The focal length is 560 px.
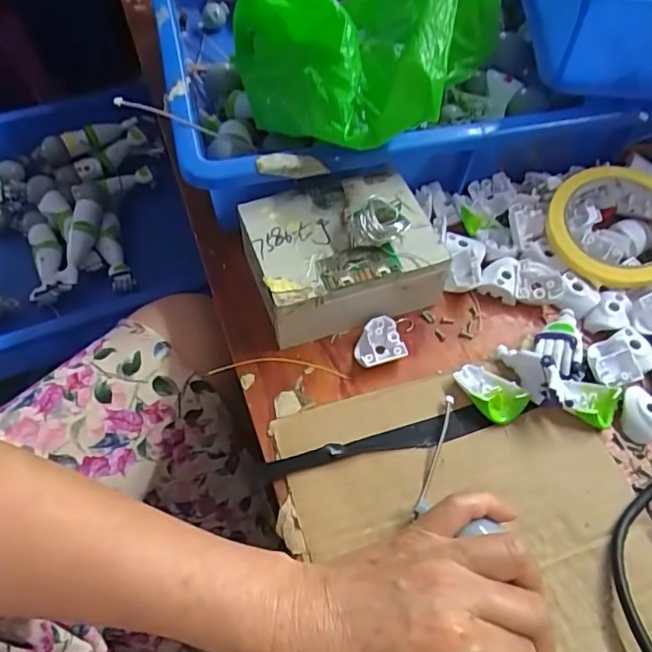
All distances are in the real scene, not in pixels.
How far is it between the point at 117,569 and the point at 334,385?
0.169 meters

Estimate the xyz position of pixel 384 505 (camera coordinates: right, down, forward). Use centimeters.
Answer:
(3.4, 10.3, 32.3)

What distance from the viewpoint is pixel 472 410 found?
0.354 m

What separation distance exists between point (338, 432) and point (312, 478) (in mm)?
32

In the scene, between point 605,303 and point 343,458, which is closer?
point 343,458

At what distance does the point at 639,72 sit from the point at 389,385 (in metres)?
0.297

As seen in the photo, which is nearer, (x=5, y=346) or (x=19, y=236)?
(x=5, y=346)

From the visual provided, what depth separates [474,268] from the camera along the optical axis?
40.2cm

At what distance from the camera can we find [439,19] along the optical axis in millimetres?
337

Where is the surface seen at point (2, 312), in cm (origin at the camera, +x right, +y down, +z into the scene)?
(-35.7, -1.5, 62.0)

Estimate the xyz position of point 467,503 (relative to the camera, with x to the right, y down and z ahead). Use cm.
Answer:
(7.2, 9.0, 28.5)

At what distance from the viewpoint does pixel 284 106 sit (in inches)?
15.80

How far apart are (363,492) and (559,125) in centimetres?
30.1

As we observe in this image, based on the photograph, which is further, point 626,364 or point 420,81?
point 626,364

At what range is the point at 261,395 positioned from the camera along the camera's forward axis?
14.38 inches

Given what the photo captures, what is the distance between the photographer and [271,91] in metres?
0.397

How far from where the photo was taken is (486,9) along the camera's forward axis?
44.1cm

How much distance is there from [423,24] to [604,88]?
0.171 metres

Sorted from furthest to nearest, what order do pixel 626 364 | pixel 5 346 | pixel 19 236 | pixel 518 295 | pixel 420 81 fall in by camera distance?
pixel 19 236 → pixel 5 346 → pixel 518 295 → pixel 626 364 → pixel 420 81

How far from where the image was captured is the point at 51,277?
25.63 inches

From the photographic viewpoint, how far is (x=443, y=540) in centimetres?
27.4

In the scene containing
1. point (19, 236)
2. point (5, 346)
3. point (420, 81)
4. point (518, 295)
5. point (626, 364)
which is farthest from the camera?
point (19, 236)

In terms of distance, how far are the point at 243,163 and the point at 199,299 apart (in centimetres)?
12.7
